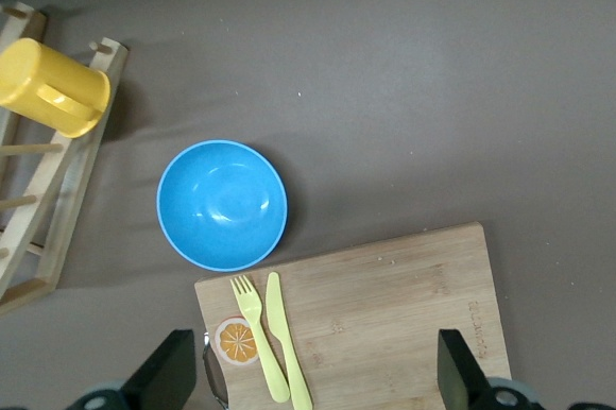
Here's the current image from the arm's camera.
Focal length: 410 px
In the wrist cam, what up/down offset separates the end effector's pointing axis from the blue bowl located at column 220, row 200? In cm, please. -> Estimate: 1.8 cm up.
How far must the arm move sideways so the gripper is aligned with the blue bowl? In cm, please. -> Estimate: 12.6 cm left.
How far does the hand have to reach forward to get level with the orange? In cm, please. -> That'd be 29.3 cm.
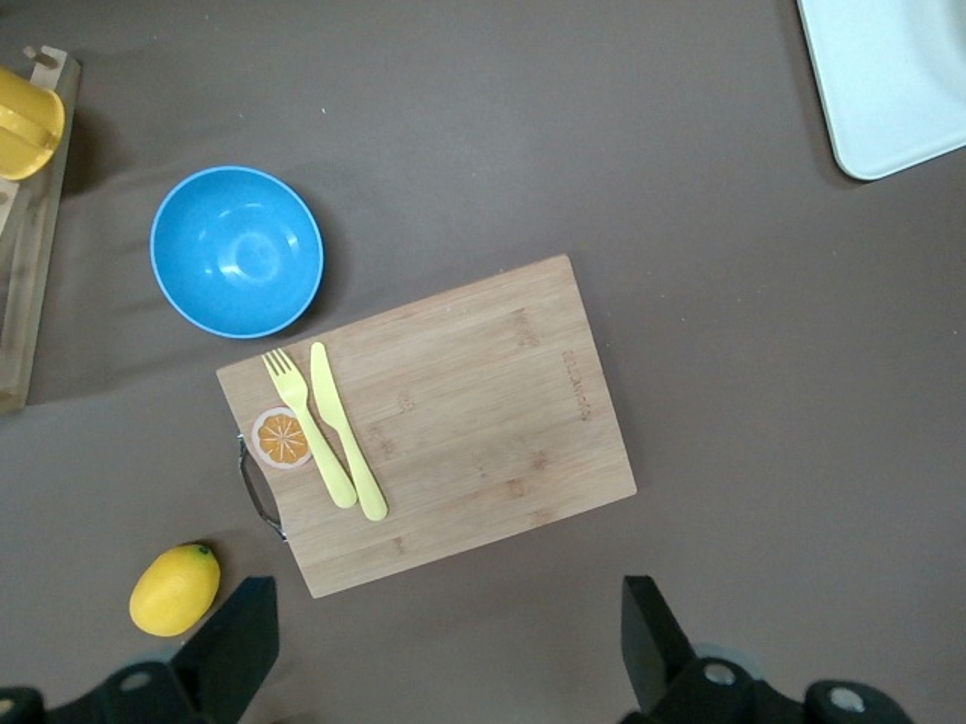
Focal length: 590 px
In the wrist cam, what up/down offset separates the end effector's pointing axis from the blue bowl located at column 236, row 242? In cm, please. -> Estimate: 14.0 cm up.
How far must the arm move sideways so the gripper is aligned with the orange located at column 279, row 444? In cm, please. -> Estimate: 17.8 cm left.
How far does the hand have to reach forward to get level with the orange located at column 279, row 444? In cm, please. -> That'd be 36.0 cm.
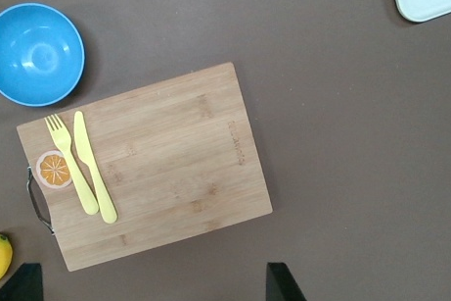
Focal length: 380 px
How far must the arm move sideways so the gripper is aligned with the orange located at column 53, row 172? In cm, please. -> Estimate: 17.5 cm left.
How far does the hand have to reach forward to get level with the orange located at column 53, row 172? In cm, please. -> That'd be 39.0 cm.
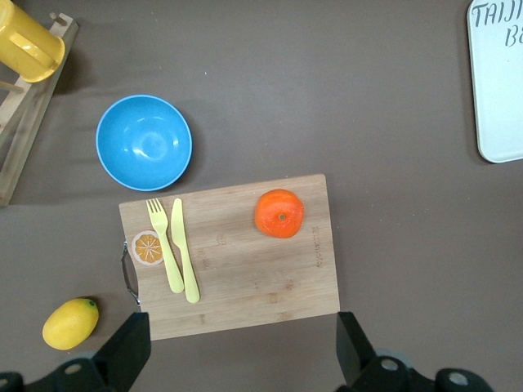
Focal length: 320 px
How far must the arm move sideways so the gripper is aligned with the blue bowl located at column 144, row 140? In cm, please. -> Estimate: 17.4 cm left.
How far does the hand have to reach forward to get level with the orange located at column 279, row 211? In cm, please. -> That'd be 28.6 cm.
